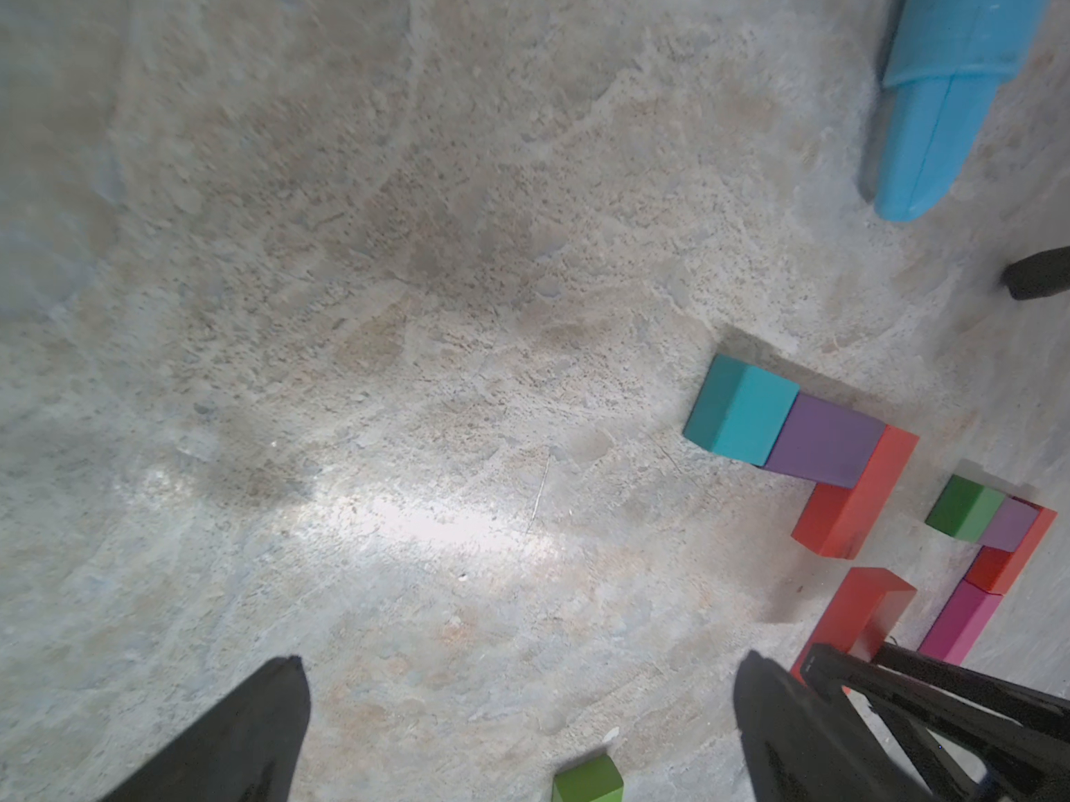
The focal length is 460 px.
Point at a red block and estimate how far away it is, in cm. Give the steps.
Location: (839, 517)
Opposite edges: (818, 554), (888, 426)
Span in the image = sqrt((888 - 818)**2 + (554 - 426)**2) = 146 px
True span ~ 5.8 cm
Depth = focal length * true span / span in the image = 460 * 5.8 / 146 = 18.3 cm
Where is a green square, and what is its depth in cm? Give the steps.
Location: (967, 505)
Opposite edges: (940, 495), (989, 522)
Span in the image = sqrt((989 - 940)**2 + (522 - 495)**2) = 56 px
True span ~ 3.0 cm
Depth = focal length * true span / span in the image = 460 * 3.0 / 56 = 24.6 cm
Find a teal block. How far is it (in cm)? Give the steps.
Location: (746, 398)
Opposite edges: (700, 394), (781, 429)
Span in the image = sqrt((781 - 700)**2 + (429 - 394)**2) = 88 px
True span ~ 3.1 cm
Depth = focal length * true span / span in the image = 460 * 3.1 / 88 = 16.2 cm
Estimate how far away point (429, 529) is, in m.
0.139
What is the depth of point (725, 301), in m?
0.154
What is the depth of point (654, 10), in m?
0.115
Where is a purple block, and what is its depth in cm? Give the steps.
Location: (829, 435)
Opposite edges: (811, 480), (838, 405)
Span in the image = sqrt((838 - 811)**2 + (480 - 405)**2) = 80 px
True span ~ 2.8 cm
Depth = focal length * true span / span in the image = 460 * 2.8 / 80 = 16.1 cm
